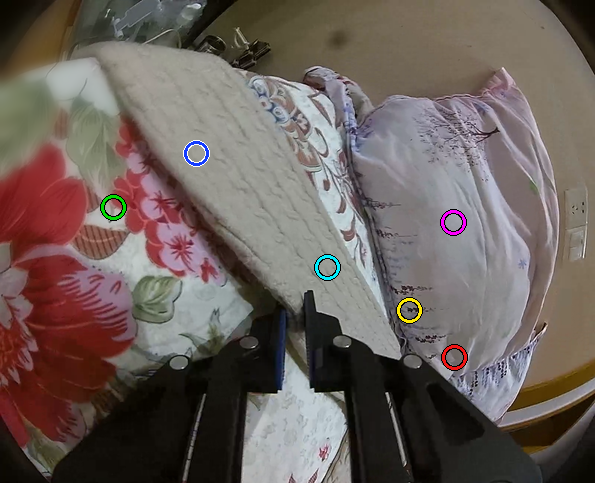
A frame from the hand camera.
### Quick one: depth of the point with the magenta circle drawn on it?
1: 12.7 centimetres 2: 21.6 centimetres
2

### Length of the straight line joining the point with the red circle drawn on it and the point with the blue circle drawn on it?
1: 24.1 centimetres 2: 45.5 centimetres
2

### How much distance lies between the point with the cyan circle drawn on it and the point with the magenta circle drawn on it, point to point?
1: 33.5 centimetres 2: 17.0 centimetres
2

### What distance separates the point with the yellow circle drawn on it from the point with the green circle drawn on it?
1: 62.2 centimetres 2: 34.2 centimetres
2

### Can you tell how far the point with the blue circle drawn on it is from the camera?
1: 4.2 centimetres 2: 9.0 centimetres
2

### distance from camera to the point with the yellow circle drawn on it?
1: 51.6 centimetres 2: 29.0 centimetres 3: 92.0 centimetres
2

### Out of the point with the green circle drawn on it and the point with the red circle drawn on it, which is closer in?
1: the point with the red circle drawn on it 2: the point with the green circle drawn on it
2

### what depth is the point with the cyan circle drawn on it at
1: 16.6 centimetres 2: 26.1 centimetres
1

